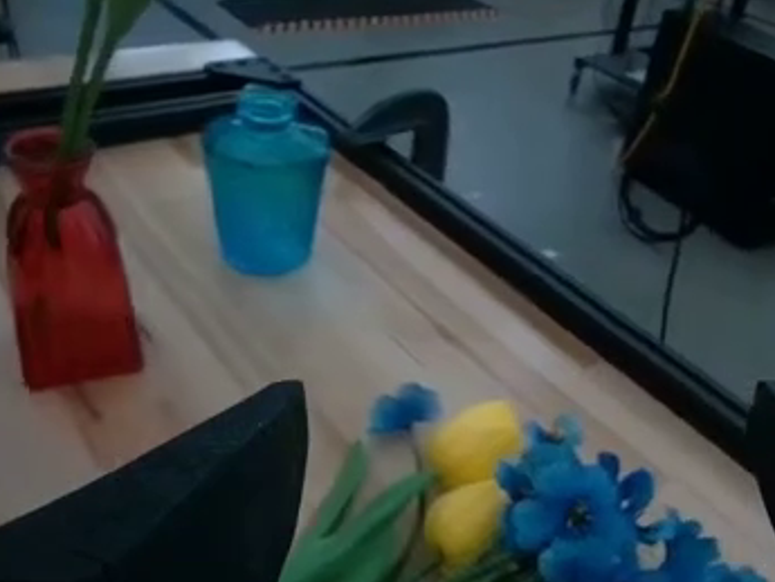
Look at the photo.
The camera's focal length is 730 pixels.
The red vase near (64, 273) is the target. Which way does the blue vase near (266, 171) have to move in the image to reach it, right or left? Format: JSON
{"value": "left"}
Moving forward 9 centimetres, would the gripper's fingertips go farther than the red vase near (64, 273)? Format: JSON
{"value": false}
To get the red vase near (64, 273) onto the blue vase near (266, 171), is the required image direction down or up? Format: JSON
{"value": "up"}
